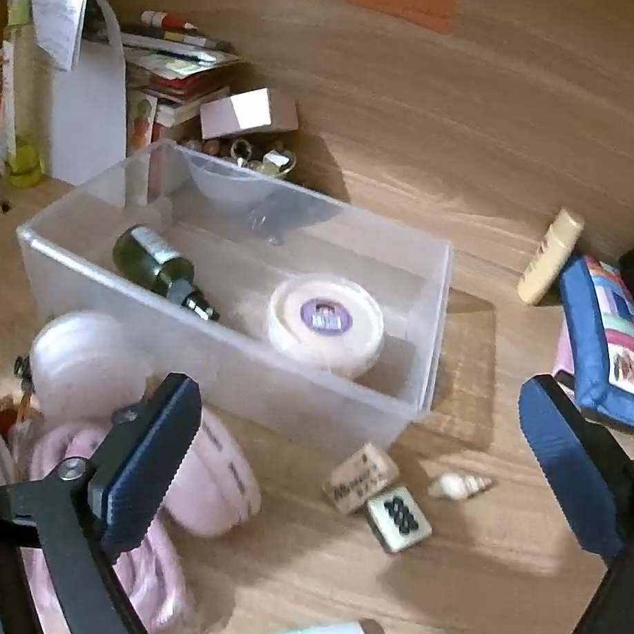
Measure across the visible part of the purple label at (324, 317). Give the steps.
Physical size ≈ 2.8 cm
Opposite edges: (300, 317), (351, 317)
Size in the image = 351 - 300 = 51 px
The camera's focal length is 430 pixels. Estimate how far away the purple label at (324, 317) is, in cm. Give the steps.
Depth = focal length × physical size / size in the image = 430 × 2.8 / 51 = 23.6 cm
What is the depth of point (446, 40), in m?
0.331
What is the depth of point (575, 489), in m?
0.070
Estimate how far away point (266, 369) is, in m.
0.192
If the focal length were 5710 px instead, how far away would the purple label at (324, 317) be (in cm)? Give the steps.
Depth = focal length × physical size / size in the image = 5710 × 2.8 / 51 = 313.5 cm
